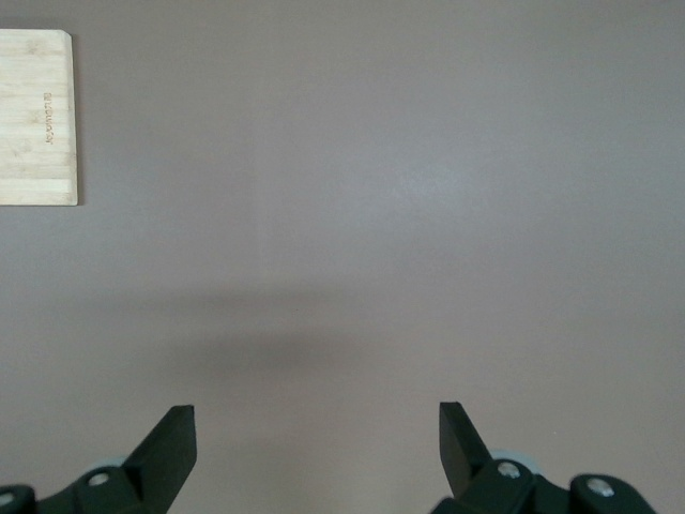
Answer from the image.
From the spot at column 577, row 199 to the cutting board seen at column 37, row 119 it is 77.5 centimetres.
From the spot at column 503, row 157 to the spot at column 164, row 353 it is 57.5 centimetres.
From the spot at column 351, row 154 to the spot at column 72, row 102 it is 40.4 centimetres.
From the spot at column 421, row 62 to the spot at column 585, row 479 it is 58.4 centimetres.
